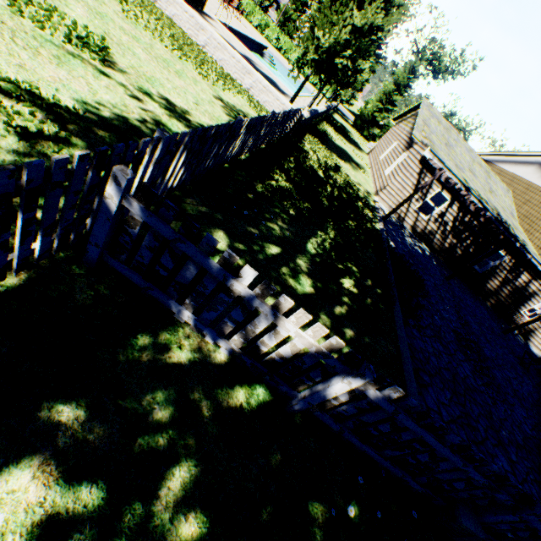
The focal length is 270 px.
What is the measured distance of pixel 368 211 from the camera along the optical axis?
12.3 metres

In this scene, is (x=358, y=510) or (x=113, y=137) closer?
(x=358, y=510)

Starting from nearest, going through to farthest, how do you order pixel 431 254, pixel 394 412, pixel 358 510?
1. pixel 394 412
2. pixel 358 510
3. pixel 431 254

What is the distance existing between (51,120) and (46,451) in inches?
168

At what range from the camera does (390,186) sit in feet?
50.8

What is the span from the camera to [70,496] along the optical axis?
189 cm

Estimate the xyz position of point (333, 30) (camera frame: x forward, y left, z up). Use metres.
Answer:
(10.77, -2.51, 9.57)

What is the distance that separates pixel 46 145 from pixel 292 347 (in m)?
4.10

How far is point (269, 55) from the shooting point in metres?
31.1

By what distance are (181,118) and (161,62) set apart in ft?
9.69

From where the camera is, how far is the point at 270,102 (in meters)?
12.2

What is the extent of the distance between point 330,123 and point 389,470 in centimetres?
2580

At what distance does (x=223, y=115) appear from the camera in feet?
27.8

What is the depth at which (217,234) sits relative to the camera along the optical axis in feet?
15.3

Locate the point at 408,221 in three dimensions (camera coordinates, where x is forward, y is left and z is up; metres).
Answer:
(16.23, -8.29, 2.92)

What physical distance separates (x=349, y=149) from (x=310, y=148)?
34.8 feet

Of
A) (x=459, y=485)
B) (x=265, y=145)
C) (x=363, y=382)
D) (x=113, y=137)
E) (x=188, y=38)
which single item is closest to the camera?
(x=363, y=382)

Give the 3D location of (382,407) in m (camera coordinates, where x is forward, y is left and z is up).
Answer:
(3.05, -1.26, -1.55)

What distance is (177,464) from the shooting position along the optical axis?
2.38 metres

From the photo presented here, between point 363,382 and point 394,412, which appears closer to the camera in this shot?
point 363,382

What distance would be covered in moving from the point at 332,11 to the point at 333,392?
14218 mm

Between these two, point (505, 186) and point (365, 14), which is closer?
point (365, 14)

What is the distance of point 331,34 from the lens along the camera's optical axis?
10922 millimetres
